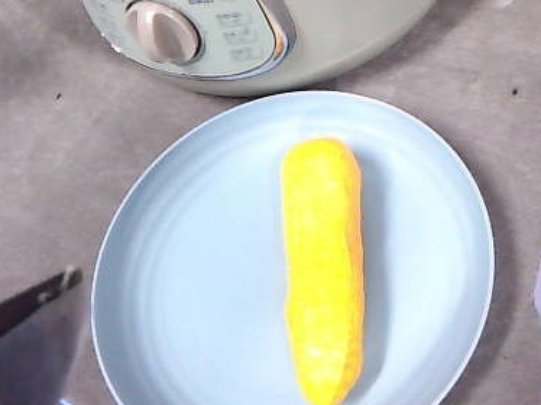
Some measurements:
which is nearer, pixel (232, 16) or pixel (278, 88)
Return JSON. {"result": "pixel (232, 16)"}
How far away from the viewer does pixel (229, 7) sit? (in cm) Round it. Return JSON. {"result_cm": 31}
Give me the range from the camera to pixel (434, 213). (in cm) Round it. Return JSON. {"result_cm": 33}
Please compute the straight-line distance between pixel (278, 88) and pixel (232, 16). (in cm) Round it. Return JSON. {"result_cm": 7}
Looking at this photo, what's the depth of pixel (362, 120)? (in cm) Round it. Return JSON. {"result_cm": 36}
